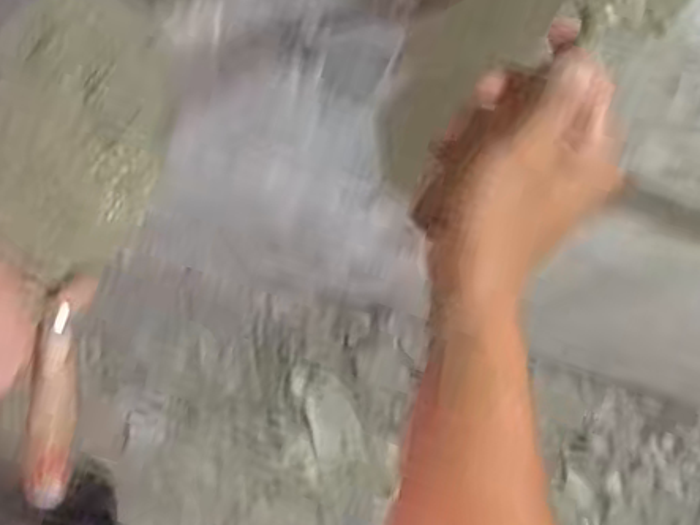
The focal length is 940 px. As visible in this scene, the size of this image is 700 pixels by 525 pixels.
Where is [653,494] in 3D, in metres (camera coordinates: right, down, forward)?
(0.445, 0.339, 1.509)

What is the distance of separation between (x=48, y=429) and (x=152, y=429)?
1015 millimetres

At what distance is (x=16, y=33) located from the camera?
1.627 ft

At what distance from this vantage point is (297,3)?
2.537 feet

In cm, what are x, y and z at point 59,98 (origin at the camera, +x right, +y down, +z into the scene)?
(-15.7, -8.8, 49.0)

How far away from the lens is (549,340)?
1524mm

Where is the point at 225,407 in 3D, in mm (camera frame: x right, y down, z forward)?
(-201, 227, 1511)

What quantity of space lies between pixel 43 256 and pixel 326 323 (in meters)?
1.049

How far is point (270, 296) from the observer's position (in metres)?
1.528

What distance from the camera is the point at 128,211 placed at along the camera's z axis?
0.491m

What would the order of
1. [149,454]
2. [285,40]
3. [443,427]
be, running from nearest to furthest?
[443,427], [285,40], [149,454]

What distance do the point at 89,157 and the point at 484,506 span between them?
0.260 meters

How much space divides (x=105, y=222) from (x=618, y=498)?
1.205 m

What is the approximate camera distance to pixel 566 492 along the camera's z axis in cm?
152.4

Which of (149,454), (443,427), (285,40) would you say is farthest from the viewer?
(149,454)

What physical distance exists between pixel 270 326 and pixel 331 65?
74.5 cm

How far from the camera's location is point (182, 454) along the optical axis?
149.7cm

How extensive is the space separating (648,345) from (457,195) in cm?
112.3

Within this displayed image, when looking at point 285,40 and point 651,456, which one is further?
point 651,456

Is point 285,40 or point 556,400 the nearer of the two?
point 285,40

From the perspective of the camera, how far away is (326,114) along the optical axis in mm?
928

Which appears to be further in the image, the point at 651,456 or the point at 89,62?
the point at 651,456

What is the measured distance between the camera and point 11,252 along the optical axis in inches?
18.68
